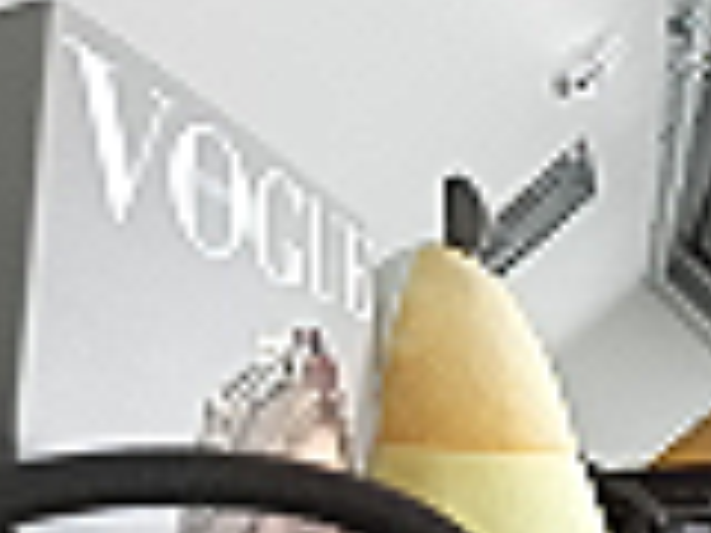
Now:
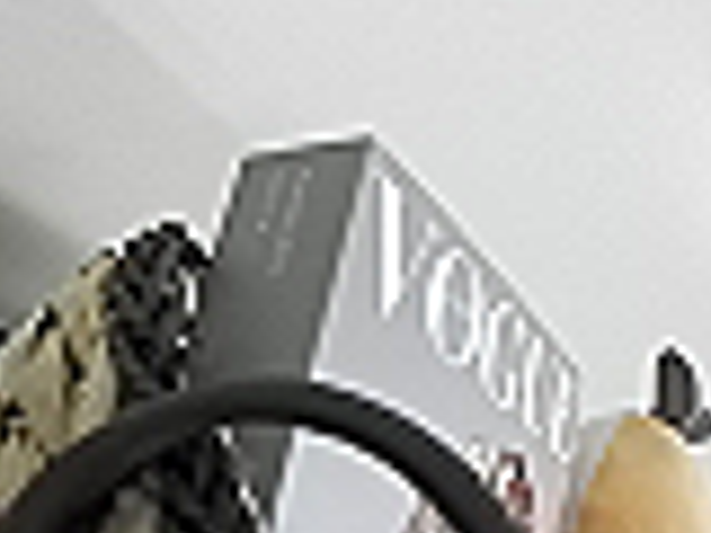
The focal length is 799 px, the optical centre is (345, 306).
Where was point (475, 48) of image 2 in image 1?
out of view
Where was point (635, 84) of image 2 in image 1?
out of view
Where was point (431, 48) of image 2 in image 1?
out of view
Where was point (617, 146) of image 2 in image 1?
out of view
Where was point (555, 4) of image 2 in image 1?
out of view
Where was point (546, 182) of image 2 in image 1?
out of view
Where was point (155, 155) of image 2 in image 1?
out of view
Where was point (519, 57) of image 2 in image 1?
out of view
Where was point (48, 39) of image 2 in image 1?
out of view
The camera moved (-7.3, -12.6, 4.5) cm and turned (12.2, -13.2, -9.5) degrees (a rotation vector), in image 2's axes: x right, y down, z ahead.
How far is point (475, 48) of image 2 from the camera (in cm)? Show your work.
Match in image 1: out of view, so can't triangulate
Depth by eye ≈ 49.6 cm
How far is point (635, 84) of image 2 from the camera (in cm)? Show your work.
Match in image 1: out of view, so can't triangulate
Depth by eye ≈ 56.8 cm
